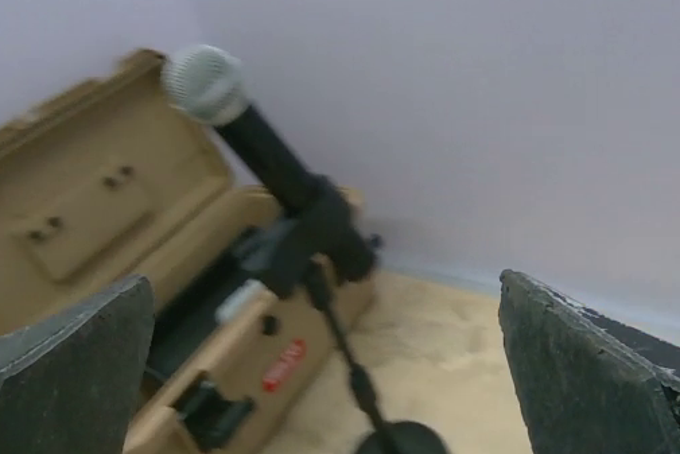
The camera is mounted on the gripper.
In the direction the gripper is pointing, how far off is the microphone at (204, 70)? 9.8 inches.
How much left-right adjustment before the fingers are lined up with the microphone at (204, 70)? Left: 3.1 inches.
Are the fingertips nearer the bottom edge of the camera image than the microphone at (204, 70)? Yes.
